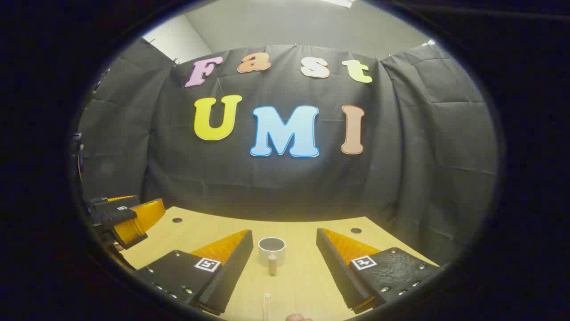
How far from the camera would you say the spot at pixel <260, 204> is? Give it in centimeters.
Around 72.2 cm.

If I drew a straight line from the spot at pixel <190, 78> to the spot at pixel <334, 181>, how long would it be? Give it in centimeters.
Around 127.4 cm.

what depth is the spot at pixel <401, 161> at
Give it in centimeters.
Looks like 65.3 cm.

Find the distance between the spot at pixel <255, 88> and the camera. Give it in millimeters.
It's roughly 720 mm from the lens.

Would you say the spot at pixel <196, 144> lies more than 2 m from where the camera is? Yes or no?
no

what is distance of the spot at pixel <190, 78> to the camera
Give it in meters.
0.691 m, roughly.

